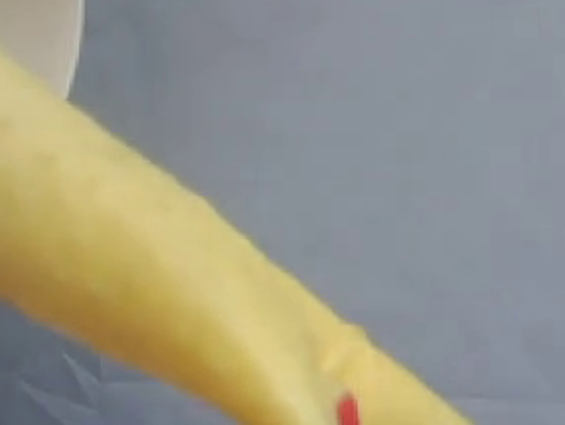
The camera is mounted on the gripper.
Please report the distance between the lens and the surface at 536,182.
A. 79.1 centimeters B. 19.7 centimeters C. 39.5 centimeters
C.
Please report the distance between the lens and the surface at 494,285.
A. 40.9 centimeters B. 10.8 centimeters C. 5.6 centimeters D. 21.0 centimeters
A.
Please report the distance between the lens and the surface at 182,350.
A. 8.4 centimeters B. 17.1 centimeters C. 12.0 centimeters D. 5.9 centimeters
C.
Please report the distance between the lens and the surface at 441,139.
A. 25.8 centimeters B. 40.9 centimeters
B.
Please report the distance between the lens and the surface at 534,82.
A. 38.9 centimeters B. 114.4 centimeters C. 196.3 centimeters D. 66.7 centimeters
A.
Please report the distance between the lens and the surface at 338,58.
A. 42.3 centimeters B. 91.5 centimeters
A.
